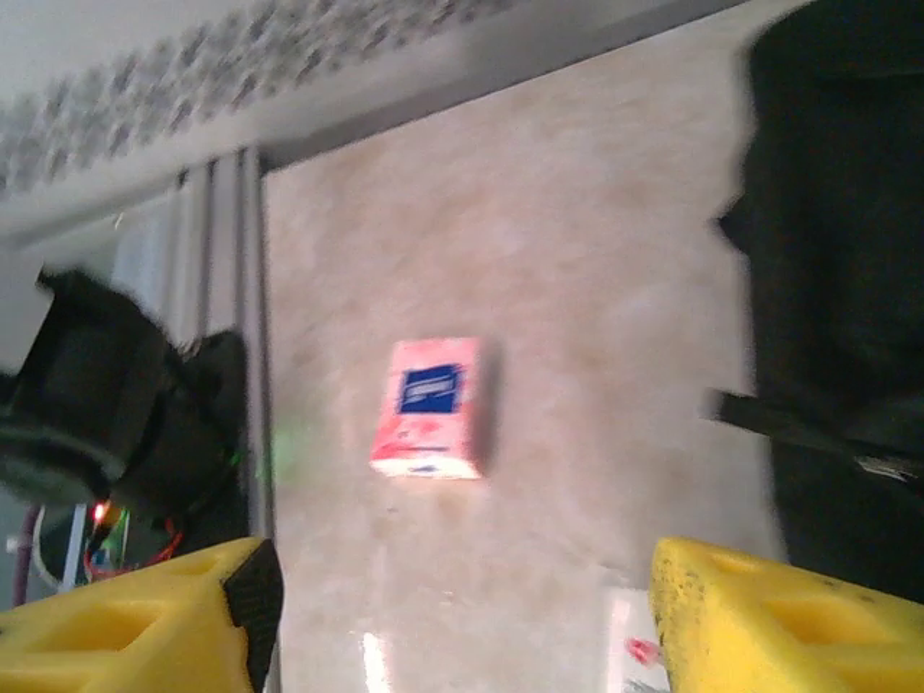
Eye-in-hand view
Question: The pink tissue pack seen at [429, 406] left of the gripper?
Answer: Yes

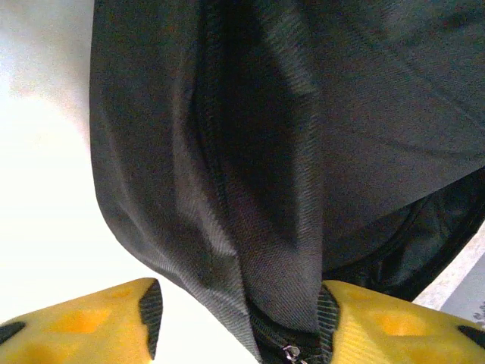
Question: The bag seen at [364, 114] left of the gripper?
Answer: No

